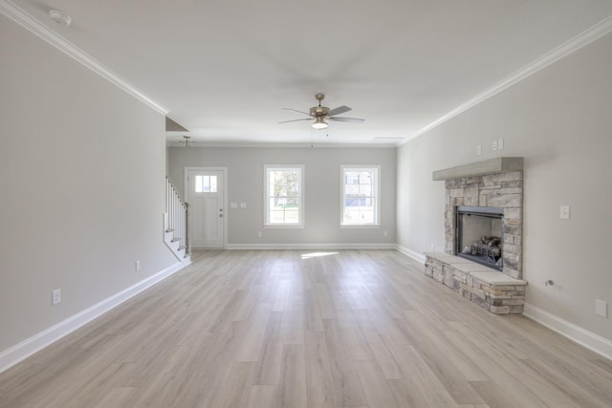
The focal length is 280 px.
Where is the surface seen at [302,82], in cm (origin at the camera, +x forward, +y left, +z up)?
(352, 4, 152)

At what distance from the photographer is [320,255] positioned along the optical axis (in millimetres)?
6617

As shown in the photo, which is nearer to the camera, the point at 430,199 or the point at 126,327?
the point at 126,327

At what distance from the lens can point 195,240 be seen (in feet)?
24.6

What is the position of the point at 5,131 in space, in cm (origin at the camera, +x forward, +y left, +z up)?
(216, 231, 56)

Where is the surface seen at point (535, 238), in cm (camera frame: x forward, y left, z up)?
(313, -254, -38)

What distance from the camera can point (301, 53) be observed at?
284 cm

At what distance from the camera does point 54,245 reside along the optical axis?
8.52 ft

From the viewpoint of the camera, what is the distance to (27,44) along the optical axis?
2346 mm

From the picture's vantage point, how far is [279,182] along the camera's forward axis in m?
7.59

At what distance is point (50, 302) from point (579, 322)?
15.9ft

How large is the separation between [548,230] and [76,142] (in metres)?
4.97

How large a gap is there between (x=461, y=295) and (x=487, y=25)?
3.15 meters

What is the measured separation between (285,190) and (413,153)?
10.9 ft

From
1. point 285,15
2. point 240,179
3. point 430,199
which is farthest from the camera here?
point 240,179

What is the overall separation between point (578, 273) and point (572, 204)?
65 cm

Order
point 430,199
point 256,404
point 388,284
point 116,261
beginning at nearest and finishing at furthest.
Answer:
point 256,404
point 116,261
point 388,284
point 430,199

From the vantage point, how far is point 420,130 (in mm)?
5957

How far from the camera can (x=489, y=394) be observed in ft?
6.13

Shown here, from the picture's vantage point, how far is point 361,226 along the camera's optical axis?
754cm

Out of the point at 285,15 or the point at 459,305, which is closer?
the point at 285,15

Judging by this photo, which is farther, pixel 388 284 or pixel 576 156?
pixel 388 284

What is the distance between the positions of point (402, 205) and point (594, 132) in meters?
4.70
